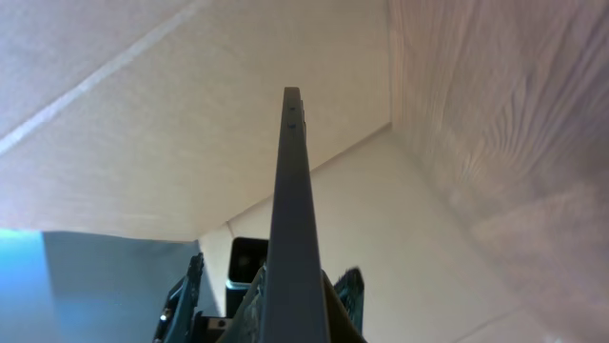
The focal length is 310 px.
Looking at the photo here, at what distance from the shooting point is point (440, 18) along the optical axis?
40.0 cm

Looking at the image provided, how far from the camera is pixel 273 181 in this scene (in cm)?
94.1

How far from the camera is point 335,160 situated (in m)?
1.031

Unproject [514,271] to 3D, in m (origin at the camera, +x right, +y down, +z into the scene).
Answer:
(0.493, 0.234, 0.710)

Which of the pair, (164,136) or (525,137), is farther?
(164,136)

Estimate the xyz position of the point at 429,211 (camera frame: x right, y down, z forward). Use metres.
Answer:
(0.380, 0.124, 0.915)

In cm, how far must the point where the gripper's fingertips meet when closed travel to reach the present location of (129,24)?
37.5

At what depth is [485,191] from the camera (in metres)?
0.592

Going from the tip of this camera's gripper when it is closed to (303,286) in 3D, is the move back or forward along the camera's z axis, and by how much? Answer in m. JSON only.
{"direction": "back", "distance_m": 0.029}

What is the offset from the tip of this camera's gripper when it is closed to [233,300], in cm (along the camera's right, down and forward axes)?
(-5.8, 7.7, 17.0)

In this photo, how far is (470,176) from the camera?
0.618 metres

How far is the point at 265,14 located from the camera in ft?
1.384

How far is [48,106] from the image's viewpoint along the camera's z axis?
0.377 m

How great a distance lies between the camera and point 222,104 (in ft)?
1.742

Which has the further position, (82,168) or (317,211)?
(317,211)

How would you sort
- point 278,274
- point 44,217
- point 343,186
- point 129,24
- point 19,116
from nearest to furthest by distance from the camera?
point 278,274 → point 129,24 → point 19,116 → point 44,217 → point 343,186

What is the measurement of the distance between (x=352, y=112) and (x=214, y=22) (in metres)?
0.469

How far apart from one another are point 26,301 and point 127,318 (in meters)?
0.495

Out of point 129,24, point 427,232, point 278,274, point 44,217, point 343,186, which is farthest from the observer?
point 343,186

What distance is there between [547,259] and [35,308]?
2156 mm

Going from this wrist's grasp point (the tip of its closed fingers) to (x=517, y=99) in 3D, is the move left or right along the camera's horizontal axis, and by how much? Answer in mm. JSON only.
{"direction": "right", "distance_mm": 252}

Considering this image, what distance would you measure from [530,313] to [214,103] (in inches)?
35.89

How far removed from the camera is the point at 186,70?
0.435 metres

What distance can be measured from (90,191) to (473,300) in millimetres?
942

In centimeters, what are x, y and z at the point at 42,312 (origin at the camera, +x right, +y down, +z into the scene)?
(-134.7, 73.7, 159.1)

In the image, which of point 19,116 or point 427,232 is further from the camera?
point 427,232

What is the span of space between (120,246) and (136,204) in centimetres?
158.1
